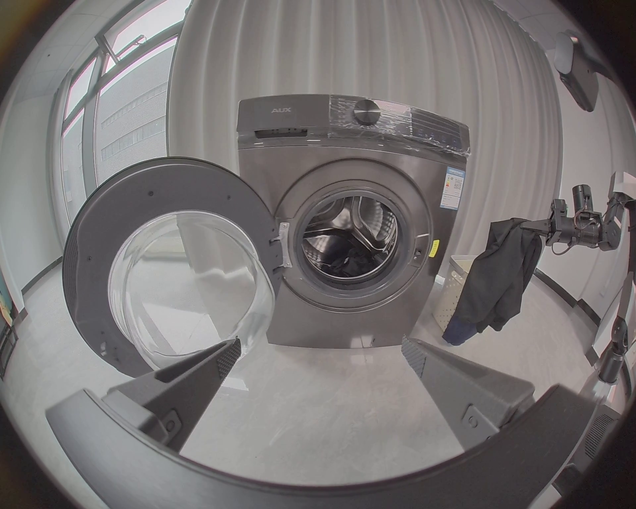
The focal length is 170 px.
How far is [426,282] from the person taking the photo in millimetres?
500

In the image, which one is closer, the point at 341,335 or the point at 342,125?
the point at 342,125

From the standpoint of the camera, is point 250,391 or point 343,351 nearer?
point 250,391

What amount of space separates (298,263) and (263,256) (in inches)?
5.15

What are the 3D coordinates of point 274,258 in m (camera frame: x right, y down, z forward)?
(-0.101, 0.012, 0.405)

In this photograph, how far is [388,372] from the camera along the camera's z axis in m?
0.514

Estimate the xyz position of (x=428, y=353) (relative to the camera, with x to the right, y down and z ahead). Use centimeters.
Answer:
(5.6, 5.0, 7.0)

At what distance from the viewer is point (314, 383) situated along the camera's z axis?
1.558 feet

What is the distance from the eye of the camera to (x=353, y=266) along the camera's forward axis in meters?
0.640

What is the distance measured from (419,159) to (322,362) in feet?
2.243

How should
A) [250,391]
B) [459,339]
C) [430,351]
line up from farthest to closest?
[459,339], [250,391], [430,351]

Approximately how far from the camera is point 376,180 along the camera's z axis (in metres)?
0.379

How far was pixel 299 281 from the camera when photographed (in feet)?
1.679

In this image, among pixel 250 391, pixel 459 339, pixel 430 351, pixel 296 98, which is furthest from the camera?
pixel 459 339

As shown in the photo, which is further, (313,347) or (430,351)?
(313,347)

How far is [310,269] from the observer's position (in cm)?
50.1

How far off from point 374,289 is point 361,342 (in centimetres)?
26.4

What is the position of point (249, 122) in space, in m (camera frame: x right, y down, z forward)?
(-0.149, -0.288, 0.307)

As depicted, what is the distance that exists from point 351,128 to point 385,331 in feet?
2.174

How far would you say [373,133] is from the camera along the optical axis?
315 millimetres

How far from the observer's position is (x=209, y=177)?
23.1 cm

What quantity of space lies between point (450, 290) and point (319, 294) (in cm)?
58.0

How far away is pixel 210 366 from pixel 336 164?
40.8 cm
